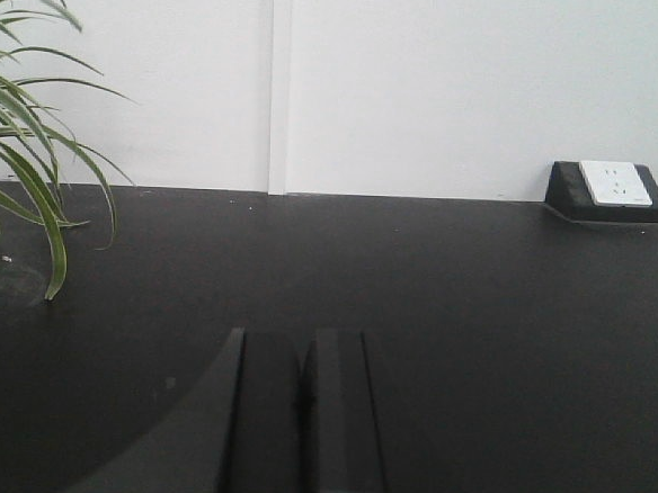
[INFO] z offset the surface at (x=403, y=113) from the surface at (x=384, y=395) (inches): 29.1
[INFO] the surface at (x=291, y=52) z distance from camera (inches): 30.9
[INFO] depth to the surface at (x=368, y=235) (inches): 28.2
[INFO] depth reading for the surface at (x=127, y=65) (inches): 30.2
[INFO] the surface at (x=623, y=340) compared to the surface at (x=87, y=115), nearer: surface at (x=623, y=340)
